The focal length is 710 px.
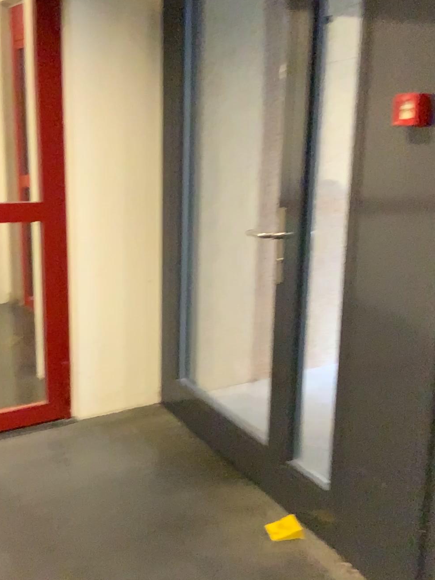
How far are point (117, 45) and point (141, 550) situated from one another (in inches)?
86.6

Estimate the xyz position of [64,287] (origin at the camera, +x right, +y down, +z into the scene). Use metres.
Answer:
(-0.74, -0.01, 3.44)

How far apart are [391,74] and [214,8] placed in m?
1.71

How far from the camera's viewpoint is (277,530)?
102 inches

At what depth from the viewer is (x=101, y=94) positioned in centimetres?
326

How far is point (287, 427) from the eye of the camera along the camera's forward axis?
279 cm

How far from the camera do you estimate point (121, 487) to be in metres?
2.87

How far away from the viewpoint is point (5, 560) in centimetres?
233

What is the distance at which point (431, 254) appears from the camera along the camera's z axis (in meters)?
2.03

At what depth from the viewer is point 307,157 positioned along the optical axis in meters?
2.57

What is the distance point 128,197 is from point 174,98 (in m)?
0.54

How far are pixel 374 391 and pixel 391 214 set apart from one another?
562 millimetres

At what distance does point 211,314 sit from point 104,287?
0.65 metres

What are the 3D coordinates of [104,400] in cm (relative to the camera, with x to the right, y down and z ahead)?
(-57, 56, 357)

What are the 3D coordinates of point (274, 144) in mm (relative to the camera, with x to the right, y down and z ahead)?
(297, -759, 3727)

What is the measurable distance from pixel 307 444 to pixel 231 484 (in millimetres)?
462

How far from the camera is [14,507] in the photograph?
2.67 metres

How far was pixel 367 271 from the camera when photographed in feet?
7.37
